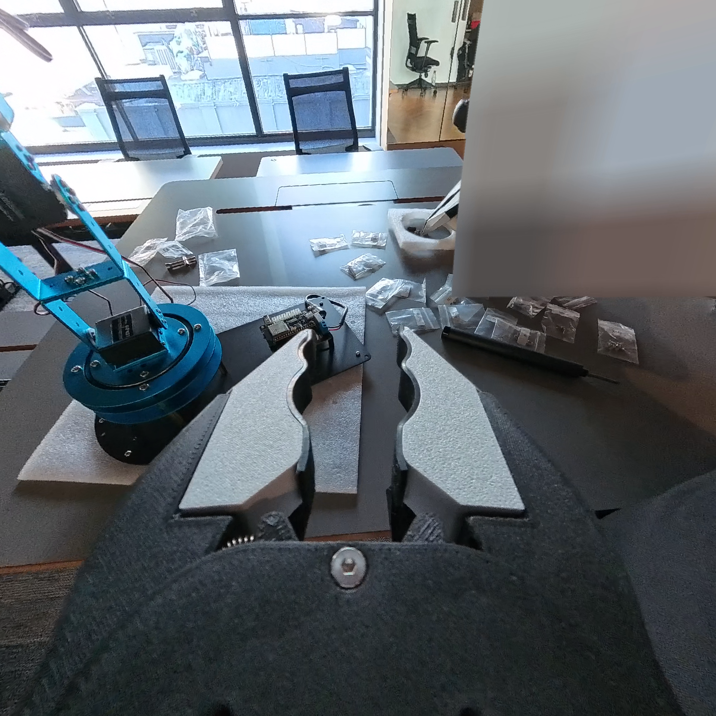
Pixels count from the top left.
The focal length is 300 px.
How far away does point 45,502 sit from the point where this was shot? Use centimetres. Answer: 26.6 cm
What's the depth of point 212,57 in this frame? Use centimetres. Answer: 263.0 cm
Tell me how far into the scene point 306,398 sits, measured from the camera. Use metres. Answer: 0.109 m
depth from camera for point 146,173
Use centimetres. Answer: 174.0 cm
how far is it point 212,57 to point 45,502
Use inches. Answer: 148.5 in
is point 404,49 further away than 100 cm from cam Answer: yes
